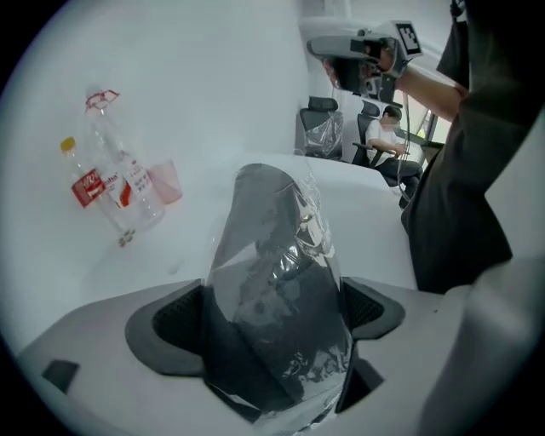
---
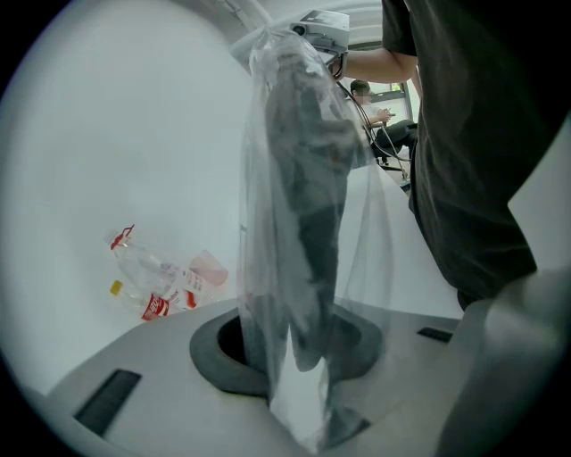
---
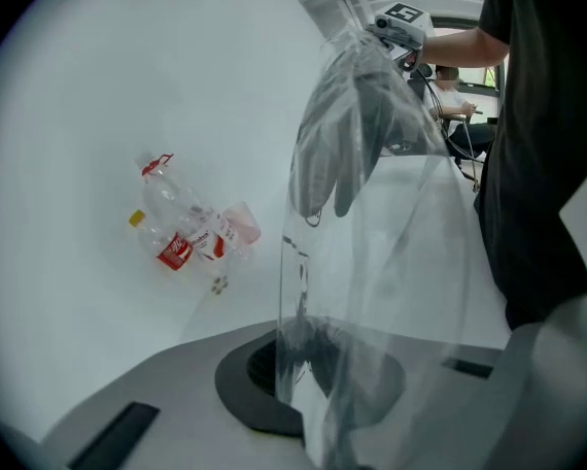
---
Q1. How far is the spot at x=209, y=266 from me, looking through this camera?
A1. From the look of it, the spot at x=209, y=266 is 32.2 cm from the camera.

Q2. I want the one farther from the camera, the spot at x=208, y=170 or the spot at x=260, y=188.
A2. Of the spot at x=208, y=170 and the spot at x=260, y=188, the more remote from the camera is the spot at x=260, y=188.

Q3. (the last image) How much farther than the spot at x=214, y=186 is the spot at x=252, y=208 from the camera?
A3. The extra depth of the spot at x=252, y=208 over the spot at x=214, y=186 is 11.4 cm.

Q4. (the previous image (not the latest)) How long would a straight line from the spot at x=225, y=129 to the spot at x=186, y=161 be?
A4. The Euclidean distance from the spot at x=225, y=129 to the spot at x=186, y=161 measures 34.1 cm.

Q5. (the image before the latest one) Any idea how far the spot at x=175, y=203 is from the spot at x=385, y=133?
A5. In the real scene, the spot at x=175, y=203 and the spot at x=385, y=133 are separated by 167.0 cm, point to point.

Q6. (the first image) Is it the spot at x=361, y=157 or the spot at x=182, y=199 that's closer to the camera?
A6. Between the spot at x=361, y=157 and the spot at x=182, y=199, the one more in the foreground is the spot at x=182, y=199.

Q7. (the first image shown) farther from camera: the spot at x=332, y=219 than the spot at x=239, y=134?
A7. No

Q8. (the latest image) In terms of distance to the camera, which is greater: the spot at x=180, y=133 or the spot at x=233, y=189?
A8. As for the spot at x=180, y=133 and the spot at x=233, y=189, the farther away is the spot at x=233, y=189.

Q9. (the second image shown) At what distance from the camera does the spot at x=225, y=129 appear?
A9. The distance between the lens and the spot at x=225, y=129 is 56.4 cm.

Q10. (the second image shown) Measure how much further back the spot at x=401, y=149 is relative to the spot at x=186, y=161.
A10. The depth offset of the spot at x=401, y=149 relative to the spot at x=186, y=161 is 65.0 cm.

